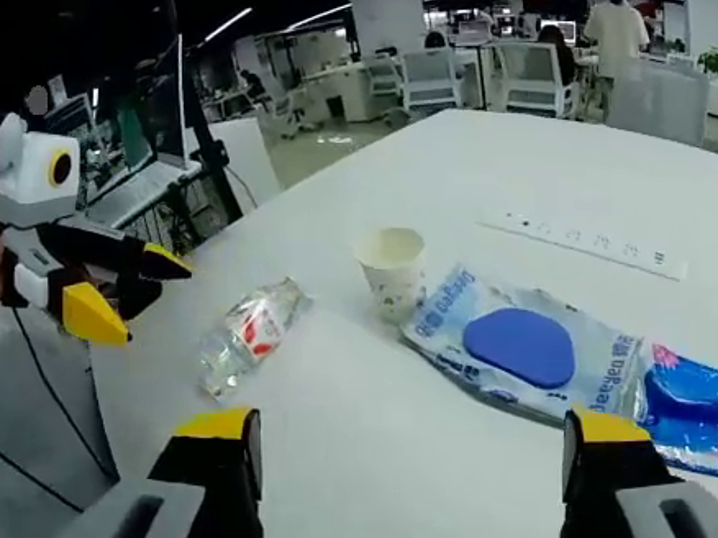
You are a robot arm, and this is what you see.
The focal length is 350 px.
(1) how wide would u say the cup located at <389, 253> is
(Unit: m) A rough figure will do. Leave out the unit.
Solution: 0.05
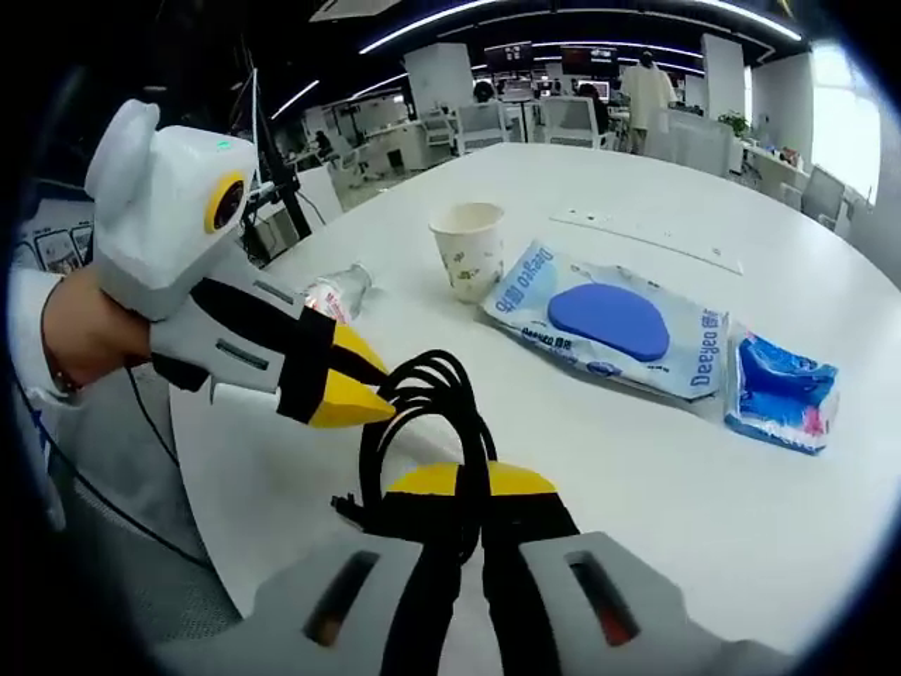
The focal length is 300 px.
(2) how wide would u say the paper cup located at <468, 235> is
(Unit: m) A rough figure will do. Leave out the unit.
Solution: 0.05
